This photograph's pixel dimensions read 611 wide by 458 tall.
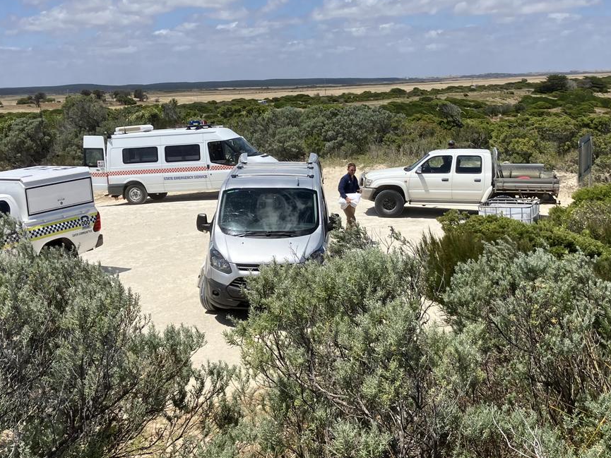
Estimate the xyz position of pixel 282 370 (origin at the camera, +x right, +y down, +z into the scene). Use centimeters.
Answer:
(-14, 86, 386)

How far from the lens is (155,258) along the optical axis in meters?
12.0

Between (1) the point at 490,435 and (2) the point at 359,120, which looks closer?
(1) the point at 490,435

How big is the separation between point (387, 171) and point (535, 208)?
3.91 meters

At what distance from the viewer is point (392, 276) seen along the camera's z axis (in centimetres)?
410

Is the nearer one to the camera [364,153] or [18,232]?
[18,232]

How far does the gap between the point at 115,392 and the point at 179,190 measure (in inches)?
605

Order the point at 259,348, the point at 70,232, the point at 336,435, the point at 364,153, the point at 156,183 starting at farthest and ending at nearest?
1. the point at 364,153
2. the point at 156,183
3. the point at 70,232
4. the point at 259,348
5. the point at 336,435

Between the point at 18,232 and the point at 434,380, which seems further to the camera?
the point at 18,232

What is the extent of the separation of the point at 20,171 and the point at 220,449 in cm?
883

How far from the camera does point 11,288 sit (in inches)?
148

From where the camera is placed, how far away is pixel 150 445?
4329mm

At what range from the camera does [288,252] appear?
8.27 metres

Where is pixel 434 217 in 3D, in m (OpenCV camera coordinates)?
(3.11, -0.29, 15.41)

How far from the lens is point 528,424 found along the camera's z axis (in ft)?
9.99

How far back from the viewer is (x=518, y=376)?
3.95 metres

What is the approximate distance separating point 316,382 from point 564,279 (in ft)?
6.25

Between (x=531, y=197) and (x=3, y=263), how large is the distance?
12730 mm

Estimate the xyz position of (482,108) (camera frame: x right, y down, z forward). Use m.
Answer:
(13.45, -9.20, 48.89)

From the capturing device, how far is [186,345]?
4.54 metres

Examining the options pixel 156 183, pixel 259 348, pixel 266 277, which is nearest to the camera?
pixel 259 348

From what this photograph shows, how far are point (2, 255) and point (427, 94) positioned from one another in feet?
242

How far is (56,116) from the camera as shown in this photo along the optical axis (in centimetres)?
3495
